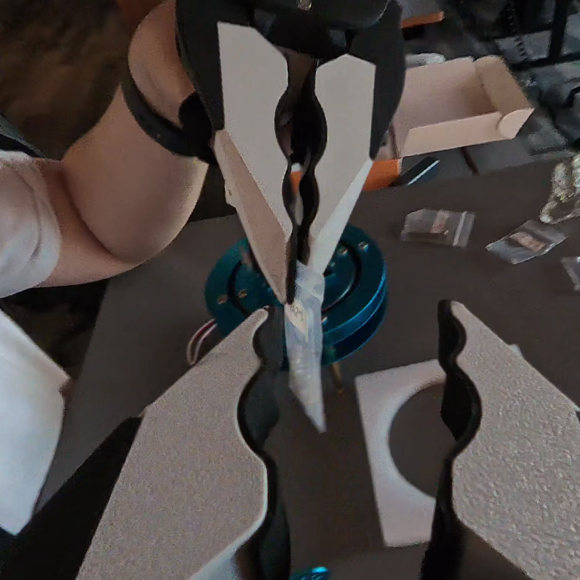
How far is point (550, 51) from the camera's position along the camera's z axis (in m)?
3.199

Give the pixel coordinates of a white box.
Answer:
(453, 111)

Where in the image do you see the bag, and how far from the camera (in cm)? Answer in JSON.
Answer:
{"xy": [305, 360], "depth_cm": 17.5}

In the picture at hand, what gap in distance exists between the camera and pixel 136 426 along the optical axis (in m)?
0.093

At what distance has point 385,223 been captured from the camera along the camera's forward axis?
47.6 centimetres

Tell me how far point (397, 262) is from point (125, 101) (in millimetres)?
233

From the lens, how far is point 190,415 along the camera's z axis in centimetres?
9.4

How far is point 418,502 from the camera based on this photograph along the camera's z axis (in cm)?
26.4

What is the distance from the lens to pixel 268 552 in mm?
73

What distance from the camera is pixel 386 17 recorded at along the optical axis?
0.217 metres

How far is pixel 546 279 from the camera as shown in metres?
0.377

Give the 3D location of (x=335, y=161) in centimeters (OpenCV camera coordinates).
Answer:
(1.9, -4.7, 19.5)

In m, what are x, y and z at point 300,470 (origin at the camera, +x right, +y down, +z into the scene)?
(0.009, 0.118, 0.310)
